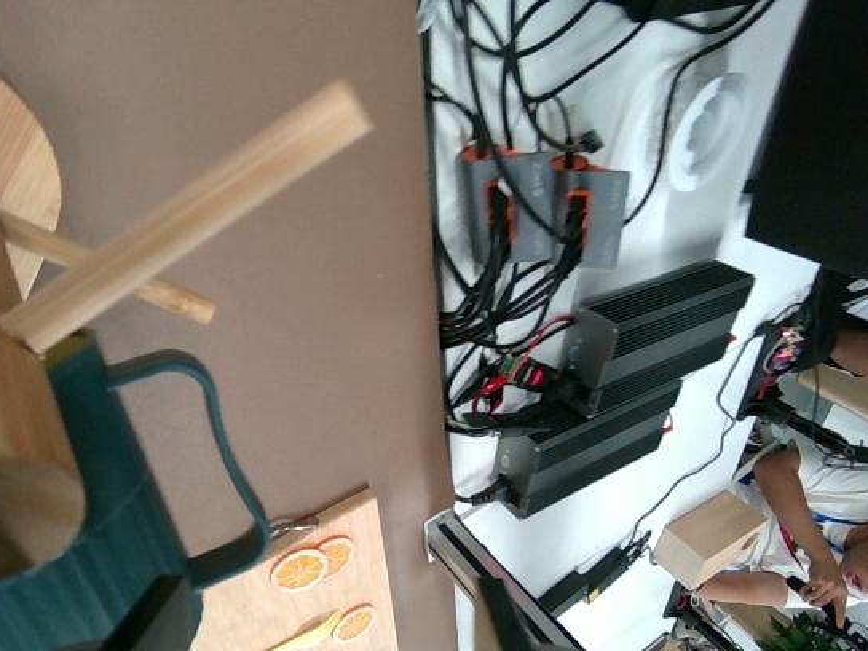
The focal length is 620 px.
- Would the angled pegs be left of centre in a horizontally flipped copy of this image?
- No
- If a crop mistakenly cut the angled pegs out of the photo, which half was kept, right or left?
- Right
